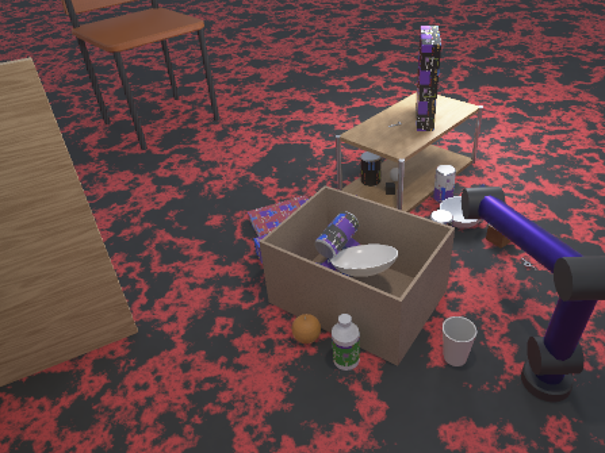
Prompt: Length of the straight line joining the box @ <428, 77> and the spot at <175, 281>?
a) 31 cm
b) 68 cm
c) 100 cm
d) 46 cm
Response: c) 100 cm

Prompt: What's the depth of the can @ <444, 183> in this frame?
a) 167 cm
b) 567 cm
c) 308 cm
d) 91 cm
Response: a) 167 cm

Prompt: which is nearer, the spot at <555, 322> or the bottle @ <345, 344>
a) the spot at <555, 322>
b) the bottle @ <345, 344>
Response: a) the spot at <555, 322>

